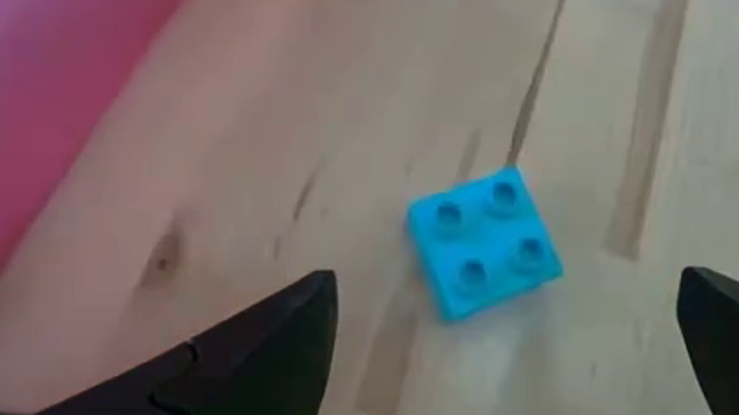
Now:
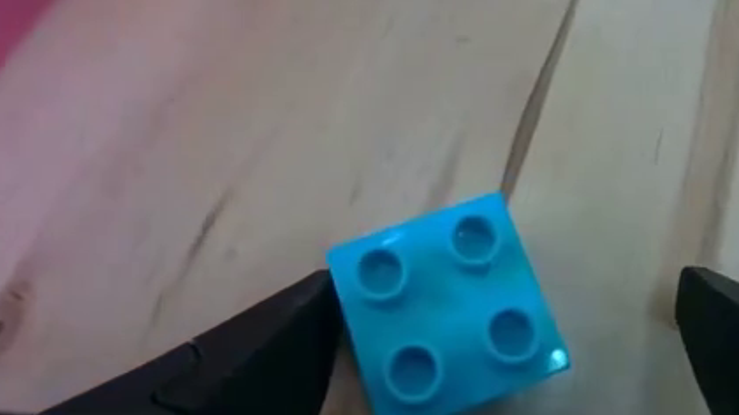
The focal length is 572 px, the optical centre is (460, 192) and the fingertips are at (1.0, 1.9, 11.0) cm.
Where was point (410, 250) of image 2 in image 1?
[466, 203]
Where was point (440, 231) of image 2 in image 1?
[484, 191]
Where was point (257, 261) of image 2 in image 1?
[345, 216]
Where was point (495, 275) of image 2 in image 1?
[516, 218]
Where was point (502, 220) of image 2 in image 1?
[520, 185]
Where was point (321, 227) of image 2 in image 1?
[388, 193]
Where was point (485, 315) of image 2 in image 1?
[513, 242]
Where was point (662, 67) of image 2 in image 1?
[612, 84]
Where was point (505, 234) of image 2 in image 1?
[522, 194]
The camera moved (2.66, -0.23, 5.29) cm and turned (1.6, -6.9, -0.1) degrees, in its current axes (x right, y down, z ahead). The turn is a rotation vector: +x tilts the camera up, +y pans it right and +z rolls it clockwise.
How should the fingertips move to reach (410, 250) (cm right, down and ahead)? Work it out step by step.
Same point in image 1: (466, 203)
Lens distortion: small
Without the rotation = (466, 203) rotated by (-1.6, 6.9, 0.1) degrees = (535, 219)
Shift in x = 535 - 410 = 125 px
Pixels from centre = 535 - 460 = 75 px
Depth = (focal length × move right - pixels from centre × move ahead) / shift = (572 × 2.66 - 75 × 5.29) / 125 = (1521.52 - 396.75) / 125 = 1124.77 / 125 = 9.0 cm
Right of the camera = (x - centre x) × depth / focal length = (410 - 460) × 9.0 / 572 = -0.8 cm
Down from the camera = (y - centre y) × depth / focal length = (250 - 192) × 9.0 / 572 = 0.9 cm
From the fingertips = (right, down, depth) - fingertips = (-0.8, 0.9, 9.0) - (1.0, 1.9, 11.0) = (-1.8, -1.0, -2.0) cm
Between the fingers? maybe
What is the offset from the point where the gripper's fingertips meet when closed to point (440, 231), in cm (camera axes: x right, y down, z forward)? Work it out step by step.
Same point in image 1: (484, 191)
Lens distortion: small
Without the rotation = (484, 191) rotated by (-1.6, 6.9, 0.1) degrees = (554, 207)
Shift in x = 554 - 440 = 114 px
Pixels from centre = 554 - 460 = 94 px
Depth = (focal length × move right - pixels from centre × move ahead) / shift = (572 × 2.66 - 94 × 5.29) / 114 = (1521.52 - 497.26) / 114 = 1024.26 / 114 = 9.0 cm
Right of the camera = (x - centre x) × depth / focal length = (440 - 460) × 9.0 / 572 = -0.3 cm
Down from the camera = (y - centre y) × depth / focal length = (231 - 192) × 9.0 / 572 = 0.6 cm
From the fingertips = (right, down, depth) - fingertips = (-0.3, 0.6, 9.0) - (1.0, 1.9, 11.0) = (-1.3, -1.3, -2.0) cm
Between the fingers? no
